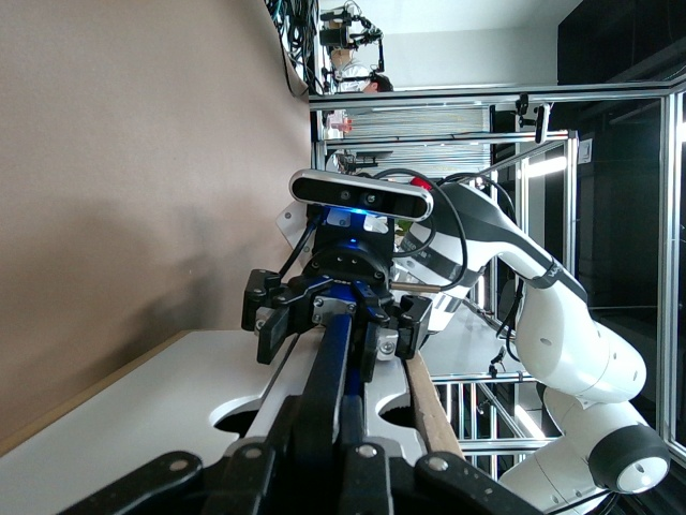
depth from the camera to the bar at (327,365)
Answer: 15.6 cm
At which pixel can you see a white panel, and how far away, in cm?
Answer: (161,398), 23.0 cm
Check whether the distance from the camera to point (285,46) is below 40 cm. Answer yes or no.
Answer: no
